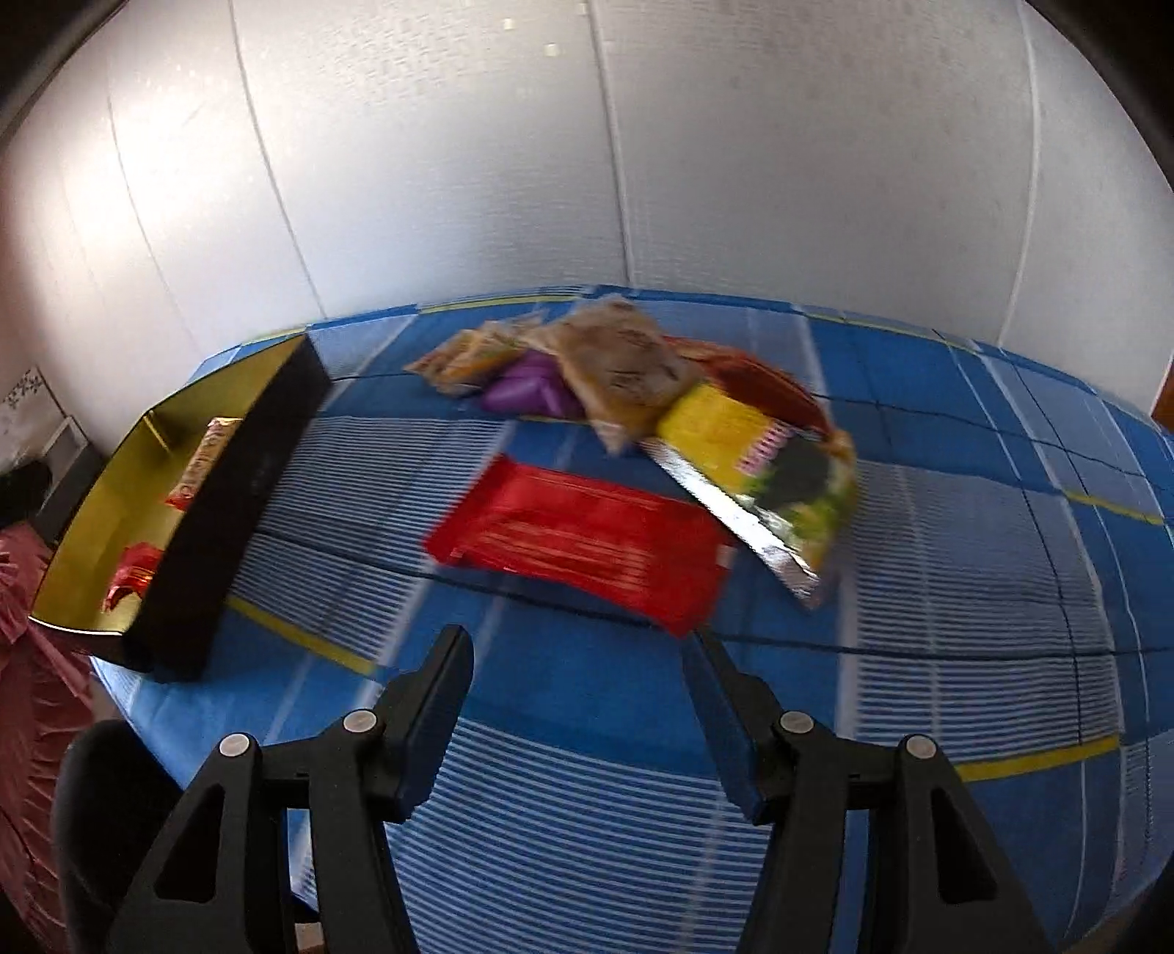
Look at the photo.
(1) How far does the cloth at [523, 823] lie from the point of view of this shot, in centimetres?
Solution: 11.7cm, roughly.
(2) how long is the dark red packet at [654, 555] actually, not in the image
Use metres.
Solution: I'd say 0.114m.
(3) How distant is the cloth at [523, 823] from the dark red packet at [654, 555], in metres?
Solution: They're about 0.104m apart.
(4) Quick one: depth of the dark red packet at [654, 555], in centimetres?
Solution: I'd estimate 16.3cm.
